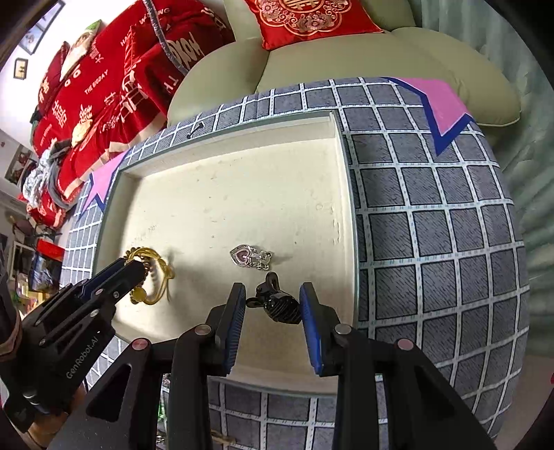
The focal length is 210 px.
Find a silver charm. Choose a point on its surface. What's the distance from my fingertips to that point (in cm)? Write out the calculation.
Where the fingertips would meet: at (273, 295), depth ~ 12.9 cm
Silver charm: at (245, 255), depth ~ 16.3 cm
Forward = object depth - fingertip depth = 16.3 - 12.9 = 3.4 cm
Right of the fingertips ~ -2.1 cm
Down from the fingertips ~ -2.2 cm
Straight-line distance = sqrt(forward**2 + right**2 + down**2) = sqrt(3.4**2 + (-2.1)**2 + (-2.2)**2) = 4.6 cm
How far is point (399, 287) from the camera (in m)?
0.130
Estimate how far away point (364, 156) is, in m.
0.168
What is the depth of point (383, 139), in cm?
16.7
